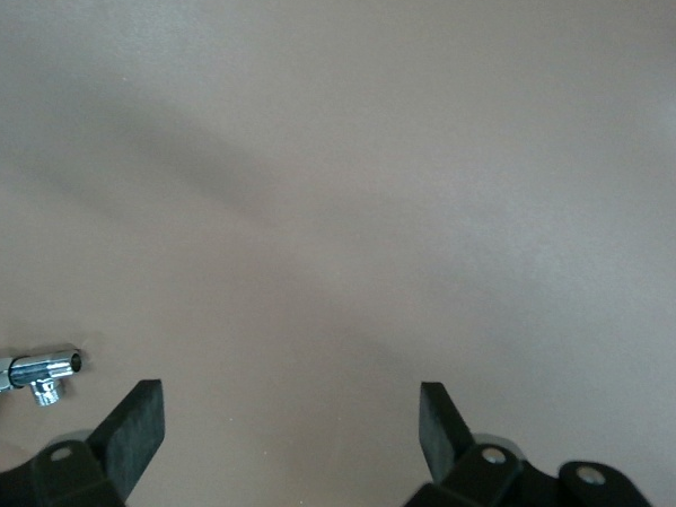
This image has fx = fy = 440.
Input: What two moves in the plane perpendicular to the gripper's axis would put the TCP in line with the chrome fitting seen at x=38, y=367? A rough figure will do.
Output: Left by 19 centimeters; down by 4 centimeters.
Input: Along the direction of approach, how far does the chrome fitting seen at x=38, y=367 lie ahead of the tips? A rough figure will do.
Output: 15 centimeters.
